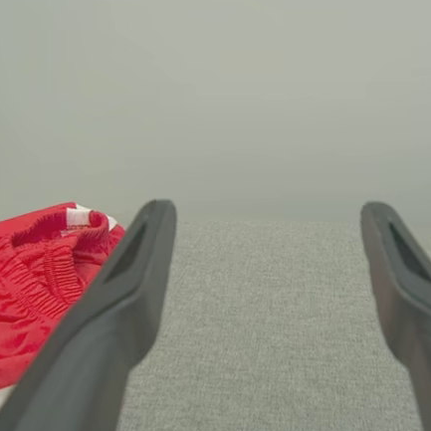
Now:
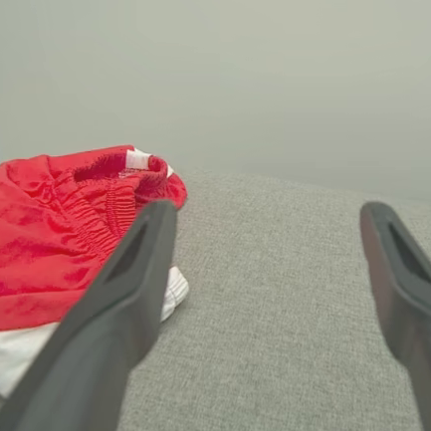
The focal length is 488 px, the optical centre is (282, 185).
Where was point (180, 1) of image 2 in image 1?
[116, 53]
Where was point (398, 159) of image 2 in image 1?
[344, 182]
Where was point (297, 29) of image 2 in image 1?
[232, 69]
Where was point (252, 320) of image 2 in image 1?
[194, 362]
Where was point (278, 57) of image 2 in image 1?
[217, 97]
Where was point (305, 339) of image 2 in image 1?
[245, 374]
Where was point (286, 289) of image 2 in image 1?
[227, 327]
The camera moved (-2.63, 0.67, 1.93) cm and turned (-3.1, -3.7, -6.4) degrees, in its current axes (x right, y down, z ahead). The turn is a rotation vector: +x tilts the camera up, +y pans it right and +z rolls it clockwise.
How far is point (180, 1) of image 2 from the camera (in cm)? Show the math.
Same point in image 1: (116, 53)
Lens distortion: small
Corrected for the turn = (116, 53) rotated by (3.1, 3.7, 6.4) degrees = (165, 11)
Disparity in x = 165 - 180 = -15 px
Pixels from centre = 165 - 282 = -117 px
Depth = (focal length * move right - pixels from centre * move ahead) / disparity = (488 * (-2.63) - (-117) * 1.93) / (-15) = (-1283.44 - (-225.81)) / (-15) = -1057.63 / (-15) = 70.5 cm
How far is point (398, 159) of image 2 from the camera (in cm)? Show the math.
Same point in image 1: (344, 182)
Lens distortion: small
Corrected for the turn = (344, 182) rotated by (3.1, 3.7, 6.4) degrees = (378, 164)
Disparity in x = 378 - 398 = -20 px
Pixels from centre = 378 - 282 = 96 px
Depth = (focal length * move right - pixels from centre * move ahead) / disparity = (488 * (-2.63) - 96 * 1.93) / (-20) = (-1283.44 - 185.28) / (-20) = -1468.72 / (-20) = 73.4 cm
